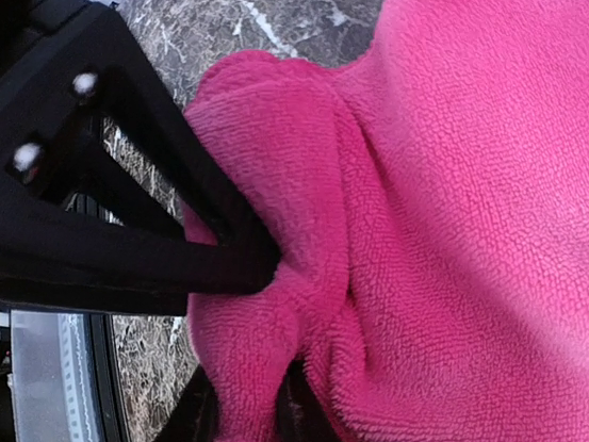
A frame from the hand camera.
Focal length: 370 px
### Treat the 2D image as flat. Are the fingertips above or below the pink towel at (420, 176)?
Below.

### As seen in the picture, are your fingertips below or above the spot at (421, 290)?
Below.

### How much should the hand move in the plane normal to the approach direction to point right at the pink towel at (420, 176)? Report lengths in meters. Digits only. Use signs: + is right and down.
+0.040, -0.057

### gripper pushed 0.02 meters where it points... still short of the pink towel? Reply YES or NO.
NO.

